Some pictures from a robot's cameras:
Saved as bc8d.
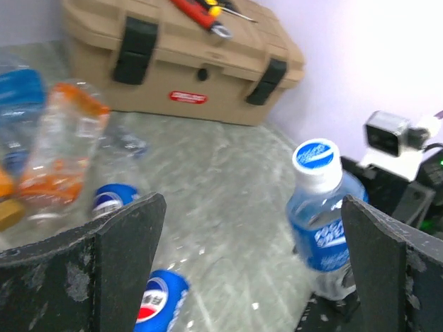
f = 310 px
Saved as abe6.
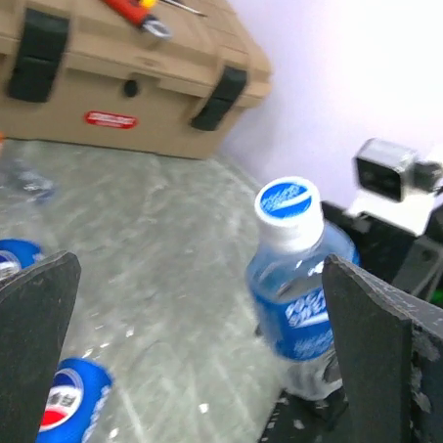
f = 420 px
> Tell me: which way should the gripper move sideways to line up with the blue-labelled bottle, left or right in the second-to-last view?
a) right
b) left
a
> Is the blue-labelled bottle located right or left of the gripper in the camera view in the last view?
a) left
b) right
b
